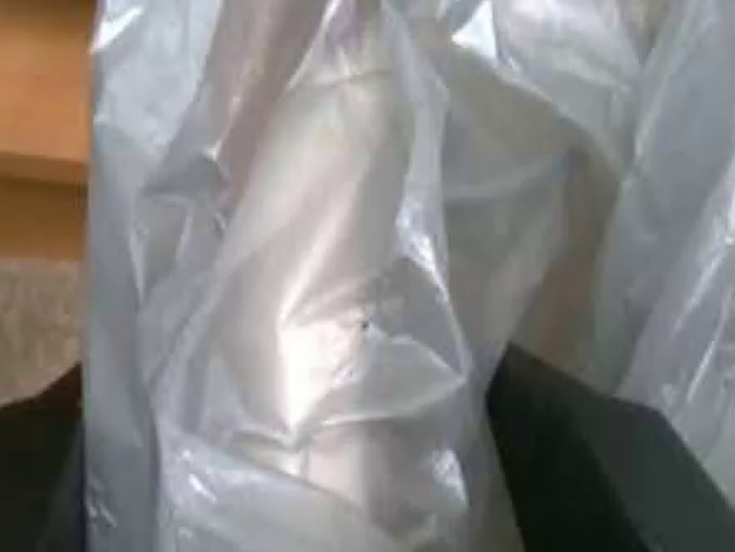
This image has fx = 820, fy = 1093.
**Question:** Checking: how far is point column 29, row 296 from my camera right now? Roughly is fine.
**Answer:** The range from the camera to point column 29, row 296 is 41cm.

**Question:** Quick one: depth of point column 42, row 330? Roughly is fine.
**Answer:** The picture puts point column 42, row 330 at a depth of 40cm.

**Question:** From the viewpoint of this shot, is point column 22, row 288 under 25cm away? Answer yes or no.
**Answer:** no

**Question:** Tell me how far into the scene point column 24, row 248 sits, measured from the camera. Roughly is fine.
**Answer:** From the lens, point column 24, row 248 is about 41cm away.

